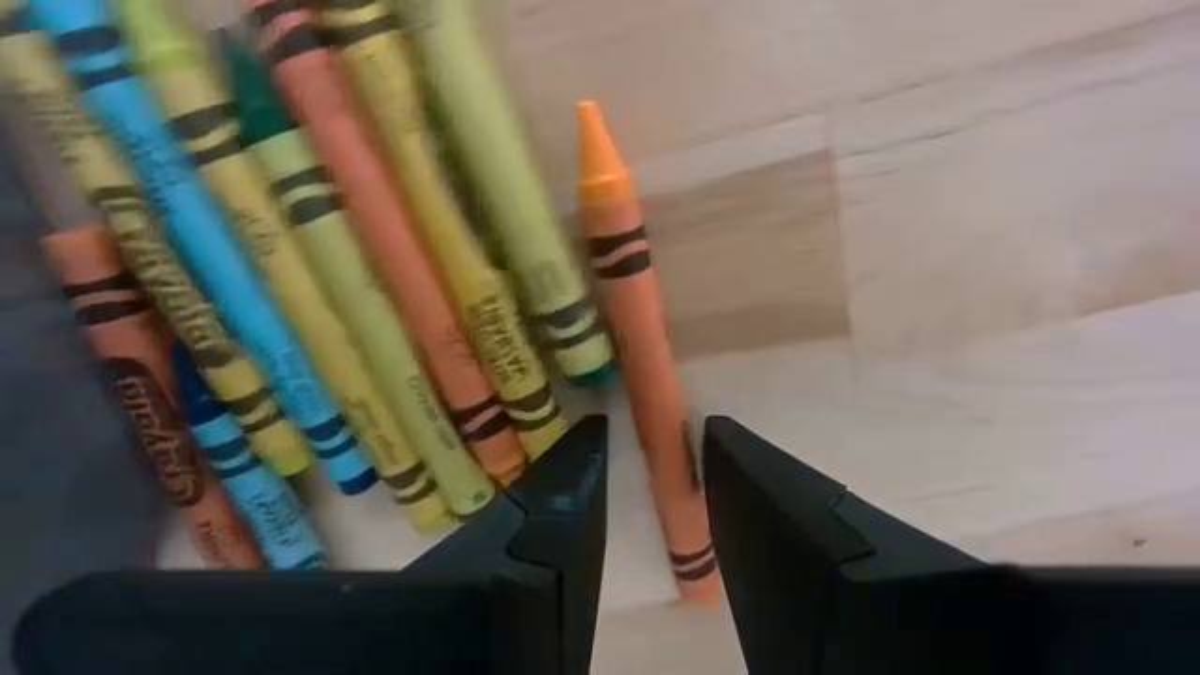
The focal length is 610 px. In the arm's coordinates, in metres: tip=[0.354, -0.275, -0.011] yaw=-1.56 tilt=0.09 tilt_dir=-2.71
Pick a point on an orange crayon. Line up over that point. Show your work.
Orange crayon: pixel (614, 225)
Spot straight below the gripper: (660, 448)
Gap right in the image ≈ -0.009 m
Gap up in the image ≈ 0.042 m
Image right, in the arm's axes = (cos(yaw), sin(yaw)) = (cos(-1.56), sin(-1.56)) = (0.011, -1.000)
Image up, in the arm's axes = (-sin(yaw), cos(yaw)) = (1.000, 0.011)
Move = gap right · image right + gap up · image up = -0.009 · (0.011, -1.000) + 0.042 · (1.000, 0.011) = (0.042, 0.009) m
New position = tip + move = (0.354, -0.275) + (0.042, 0.009) = (0.396, -0.266) m
Length of the move = √(0.042² + 0.009²) = 0.043 m
Already lined up (within 0.02 m)? 0.043 ≥ 0.02, so no
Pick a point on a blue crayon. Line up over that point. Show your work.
Blue crayon: pixel (210, 235)
Spot straight below the gripper: (660, 448)
Gap right in the image ≈ -0.066 m
Gap up in the image ≈ 0.042 m
Image right, in the arm's axes = (cos(yaw), sin(yaw)) = (cos(-1.56), sin(-1.56)) = (0.011, -1.000)
Image up, in the arm's axes = (-sin(yaw), cos(yaw)) = (1.000, 0.011)
Move = gap right · image right + gap up · image up = -0.066 · (0.011, -1.000) + 0.042 · (1.000, 0.011) = (0.041, 0.066) m
New position = tip + move = (0.354, -0.275) + (0.041, 0.066) = (0.395, -0.209) m
Length of the move = √(0.041² + 0.066²) = 0.078 m
Already lined up (within 0.02 m)? 0.078 ≥ 0.02, so no
